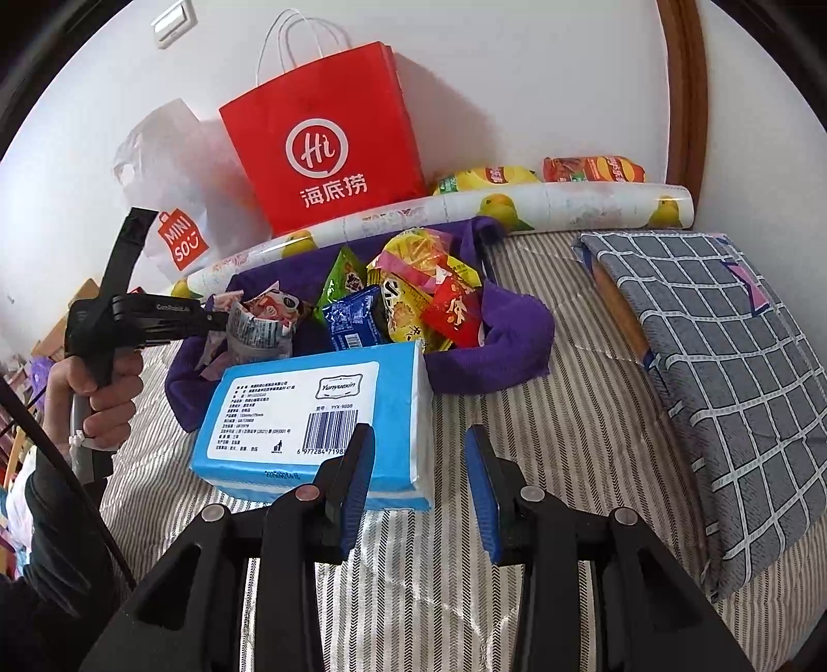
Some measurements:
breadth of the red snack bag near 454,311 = 43 millimeters
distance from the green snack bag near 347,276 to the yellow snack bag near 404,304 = 73 millimeters
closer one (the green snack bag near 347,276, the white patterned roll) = the green snack bag
